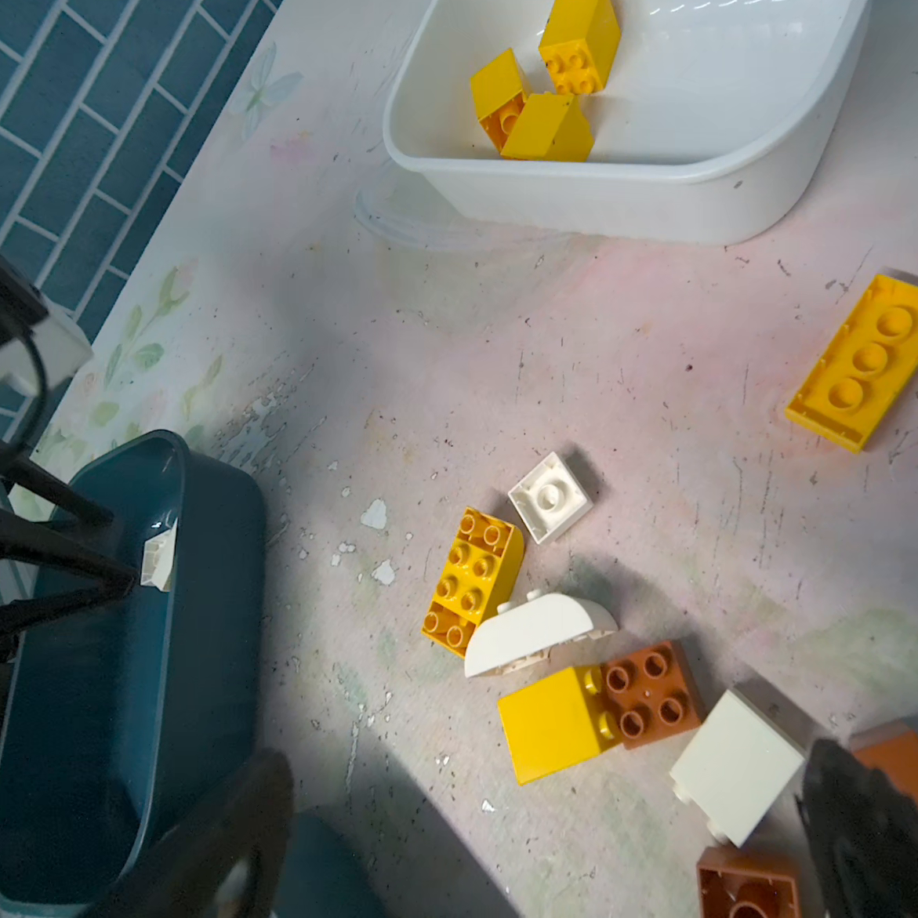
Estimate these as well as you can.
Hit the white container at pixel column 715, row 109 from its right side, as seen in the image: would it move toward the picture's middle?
Yes.

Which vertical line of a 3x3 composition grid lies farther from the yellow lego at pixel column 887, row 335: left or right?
Left.

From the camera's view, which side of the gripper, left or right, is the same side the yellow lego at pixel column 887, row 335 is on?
Right.

